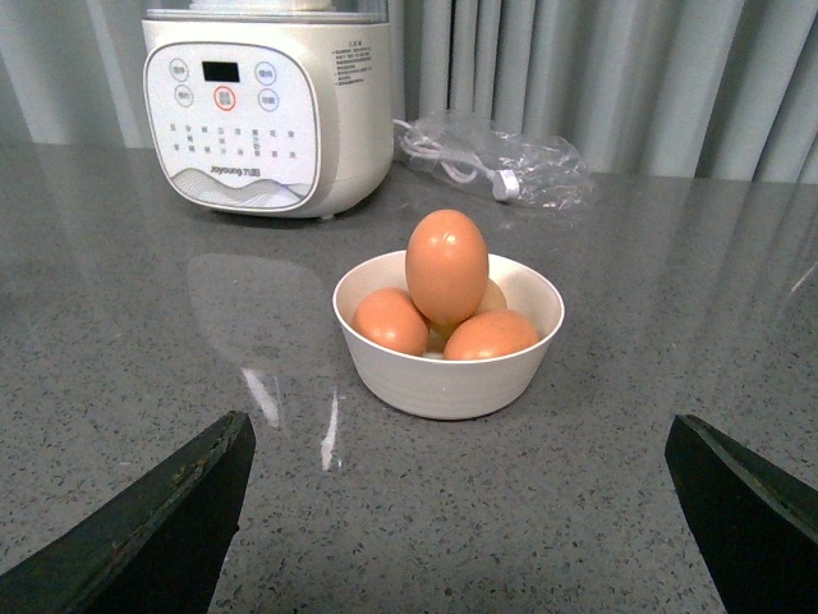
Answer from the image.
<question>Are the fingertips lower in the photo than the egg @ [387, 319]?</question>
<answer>Yes.</answer>
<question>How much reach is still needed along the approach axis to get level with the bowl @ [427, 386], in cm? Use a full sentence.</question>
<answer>Ignoring sideways offset, the bowl @ [427, 386] is ahead of the fingertips along the gripper's pointing direction by 10.7 cm.</answer>
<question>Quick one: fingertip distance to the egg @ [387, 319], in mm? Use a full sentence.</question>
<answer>The gap between the jaw tips and the egg @ [387, 319] is about 163 mm.</answer>
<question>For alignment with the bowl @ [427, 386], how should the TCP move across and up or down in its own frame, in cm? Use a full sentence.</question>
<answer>The sideways and vertical offset from the gripper's axis to the bowl @ [427, 386] is 0.1 cm to the left and 7.4 cm down.</answer>
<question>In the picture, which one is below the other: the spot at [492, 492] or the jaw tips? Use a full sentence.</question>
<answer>The spot at [492, 492] appears below the jaw tips in the picture.</answer>
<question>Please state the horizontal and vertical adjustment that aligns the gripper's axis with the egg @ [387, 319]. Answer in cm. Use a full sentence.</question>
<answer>In the end effector's frame, pointing the fingers straight at the egg @ [387, 319] calls for a shift of 2.0 cm to the left and 6.4 cm down.</answer>
